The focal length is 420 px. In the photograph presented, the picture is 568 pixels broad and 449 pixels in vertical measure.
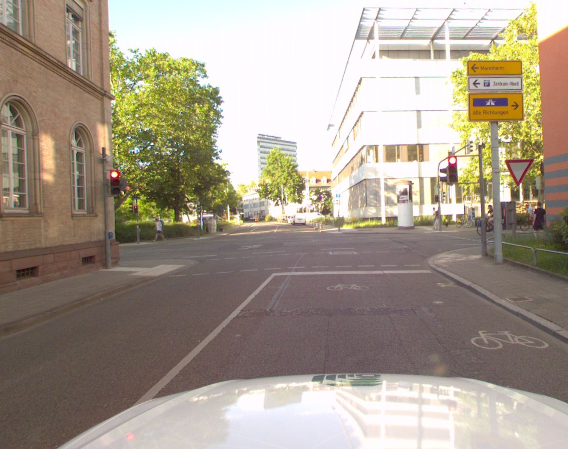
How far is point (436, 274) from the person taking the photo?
1037cm

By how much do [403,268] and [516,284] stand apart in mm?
3963

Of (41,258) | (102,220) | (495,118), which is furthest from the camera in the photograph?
(102,220)

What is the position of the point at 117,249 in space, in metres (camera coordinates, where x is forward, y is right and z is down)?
(15.95, -5.71, 0.85)

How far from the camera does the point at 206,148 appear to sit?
35.5 meters

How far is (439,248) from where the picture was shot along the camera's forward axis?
1700 cm

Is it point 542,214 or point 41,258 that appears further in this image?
point 542,214

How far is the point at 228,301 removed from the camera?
26.8ft

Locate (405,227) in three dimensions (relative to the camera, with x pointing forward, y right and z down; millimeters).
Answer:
(35000, 10629, 303)

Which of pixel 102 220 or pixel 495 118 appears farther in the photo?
pixel 102 220

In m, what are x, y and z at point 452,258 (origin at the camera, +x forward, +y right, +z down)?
(13.06, 5.51, 1.09)

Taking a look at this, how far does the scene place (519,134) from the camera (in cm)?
3413

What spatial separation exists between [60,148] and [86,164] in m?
1.86

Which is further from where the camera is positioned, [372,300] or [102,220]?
[102,220]

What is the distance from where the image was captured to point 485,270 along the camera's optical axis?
983cm

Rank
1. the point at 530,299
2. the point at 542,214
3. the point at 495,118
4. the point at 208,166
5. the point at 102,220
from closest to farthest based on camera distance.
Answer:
the point at 530,299
the point at 495,118
the point at 102,220
the point at 542,214
the point at 208,166

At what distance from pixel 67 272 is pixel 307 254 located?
25.6 ft

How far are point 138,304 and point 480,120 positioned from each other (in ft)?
30.2

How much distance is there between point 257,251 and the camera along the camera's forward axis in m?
19.1

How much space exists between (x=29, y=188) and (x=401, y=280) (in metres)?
9.59

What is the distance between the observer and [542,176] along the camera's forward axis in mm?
17151

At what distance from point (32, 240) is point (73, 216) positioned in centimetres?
188

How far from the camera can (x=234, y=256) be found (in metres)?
17.9
